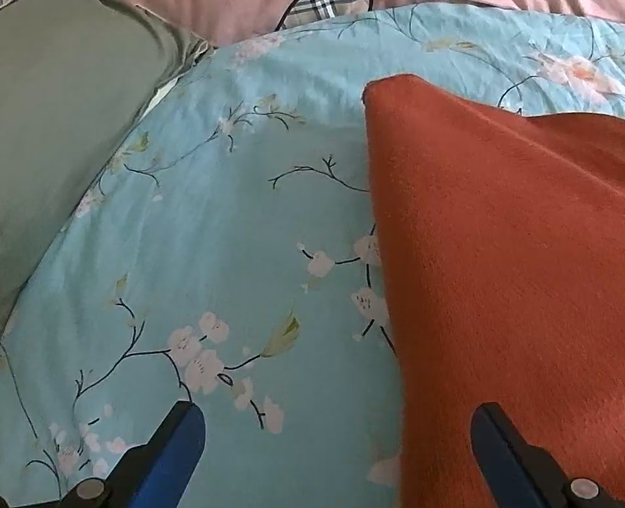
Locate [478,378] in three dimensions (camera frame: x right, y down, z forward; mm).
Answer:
(68, 50, 150)

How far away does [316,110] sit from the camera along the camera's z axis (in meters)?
0.390

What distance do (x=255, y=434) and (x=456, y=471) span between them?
10.7 cm

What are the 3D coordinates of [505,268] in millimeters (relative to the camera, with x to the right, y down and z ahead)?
(92, 5, 177)

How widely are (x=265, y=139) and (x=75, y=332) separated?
244 millimetres

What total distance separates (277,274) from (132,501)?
0.678 ft

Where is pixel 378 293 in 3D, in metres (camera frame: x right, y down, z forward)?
(0.040, 0.023, 0.240)

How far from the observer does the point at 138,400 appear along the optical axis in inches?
8.69

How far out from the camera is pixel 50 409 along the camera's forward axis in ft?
0.757

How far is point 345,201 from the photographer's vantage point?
30.1cm

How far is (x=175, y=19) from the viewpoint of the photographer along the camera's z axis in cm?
52.1

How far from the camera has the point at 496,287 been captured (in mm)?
172

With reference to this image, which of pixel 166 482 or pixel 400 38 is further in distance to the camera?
pixel 400 38

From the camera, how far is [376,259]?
0.847 feet

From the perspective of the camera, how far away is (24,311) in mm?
313

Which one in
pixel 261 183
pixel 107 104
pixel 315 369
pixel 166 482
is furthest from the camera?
pixel 107 104

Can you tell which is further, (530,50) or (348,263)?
(530,50)

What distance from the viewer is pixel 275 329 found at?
0.239 metres

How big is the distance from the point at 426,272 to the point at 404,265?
0.014 meters

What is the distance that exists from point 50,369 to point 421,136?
31.6 centimetres

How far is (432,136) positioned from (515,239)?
0.292 feet

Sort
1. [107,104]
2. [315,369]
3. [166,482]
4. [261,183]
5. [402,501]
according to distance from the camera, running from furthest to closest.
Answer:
[107,104] → [261,183] → [315,369] → [402,501] → [166,482]
